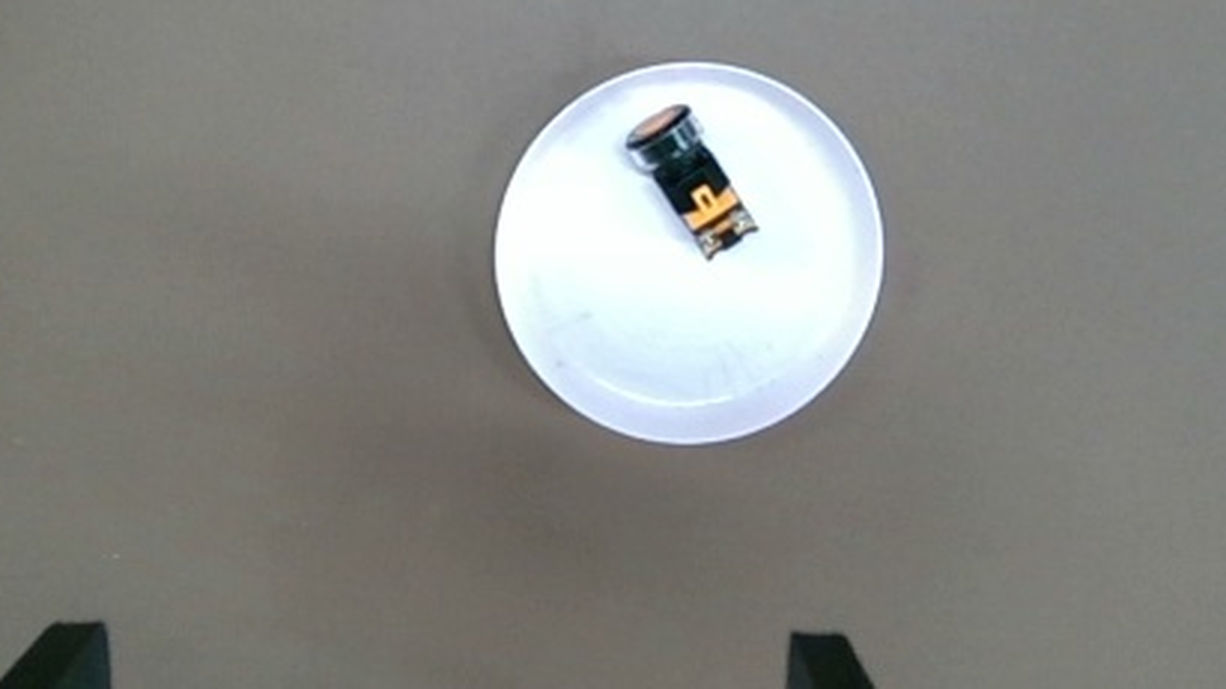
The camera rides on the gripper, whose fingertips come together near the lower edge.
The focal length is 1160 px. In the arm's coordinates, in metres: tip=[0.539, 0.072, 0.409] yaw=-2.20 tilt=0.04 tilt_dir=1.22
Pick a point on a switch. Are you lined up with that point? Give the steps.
Switch: at (693, 180)
Where the gripper would land: (535, 257)
Offset right in the picture: about 0.074 m
Offset up in the picture: about 0.039 m
Picture right, in the arm's axes = (cos(yaw), sin(yaw)) = (cos(-2.20), sin(-2.20)) = (-0.589, -0.808)
Picture up, in the arm's axes = (-sin(yaw), cos(yaw)) = (0.808, -0.589)
Move = offset right * picture right + offset up * picture up = 0.074 * (-0.589, -0.808) + 0.039 * (0.808, -0.589) = (-0.012, -0.083) m
New position = tip + move = (0.539, 0.072) + (-0.012, -0.083) = (0.527, -0.011) m
Length of the move = sqrt((-0.012)^2 + (-0.083)^2) = 0.084 m
Lined up (within 0.02 m)? 0.084 >= 0.02, so no
